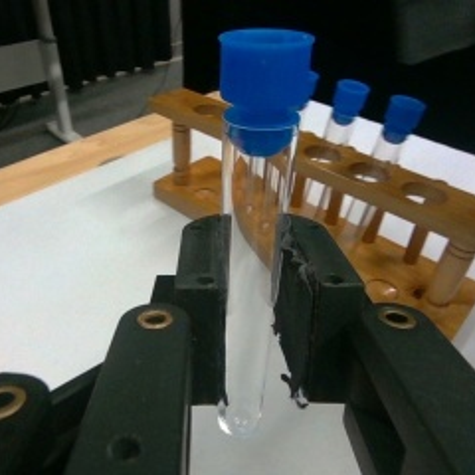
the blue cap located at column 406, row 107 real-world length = 22 mm
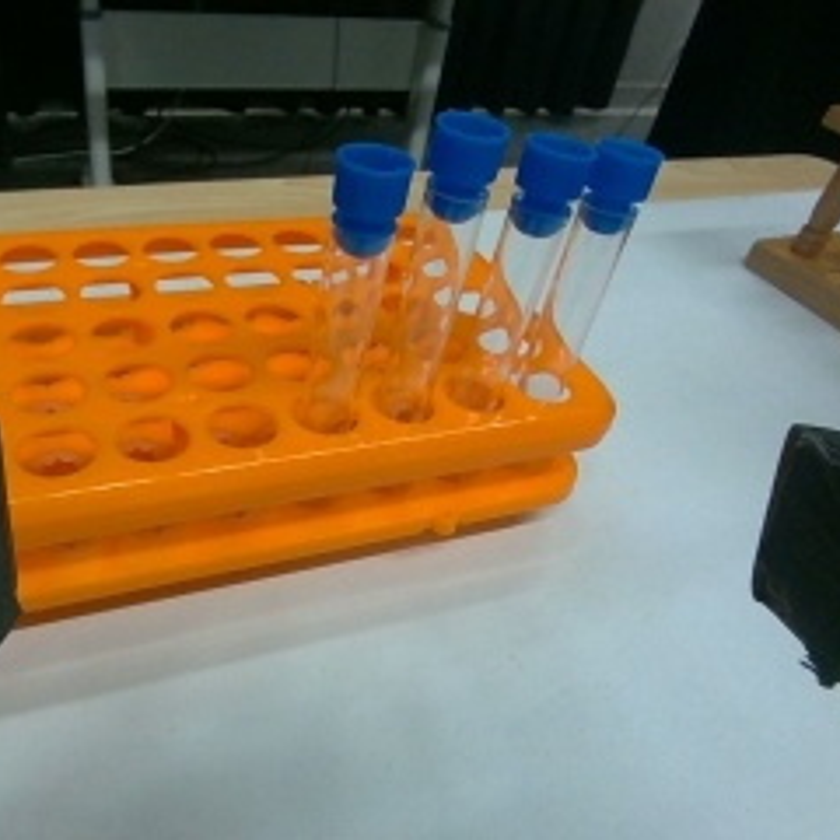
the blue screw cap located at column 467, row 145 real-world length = 23 mm
